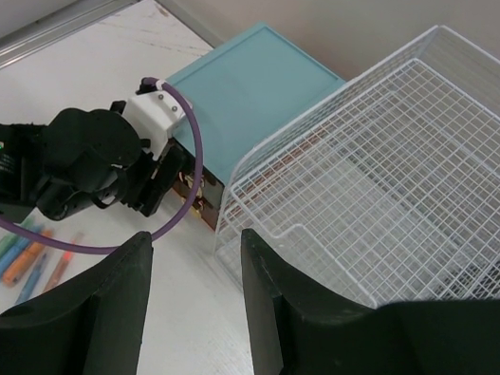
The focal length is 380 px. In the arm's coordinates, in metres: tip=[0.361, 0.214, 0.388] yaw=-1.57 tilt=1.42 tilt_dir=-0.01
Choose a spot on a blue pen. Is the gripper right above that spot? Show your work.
Blue pen: pixel (21, 246)
Going straight down, the gripper lands at: (184, 358)
Error right in the picture ≈ -0.222 m
Error up in the picture ≈ 0.134 m
Picture right, in the arm's axes = (cos(yaw), sin(yaw)) = (cos(-1.57), sin(-1.57)) = (0.001, -1.000)
Picture up, in the arm's axes = (-sin(yaw), cos(yaw)) = (1.000, 0.001)
Move = error right × picture right + error up × picture up = -0.222 × (0.001, -1.000) + 0.134 × (1.000, 0.001) = (0.134, 0.222) m
Goal = tip + move = (0.361, 0.214) + (0.134, 0.222) = (0.495, 0.436) m
Length of the move = √(0.134² + 0.222²) = 0.259 m
Lined up (within 0.02 m)? 0.259 ≥ 0.02, so no
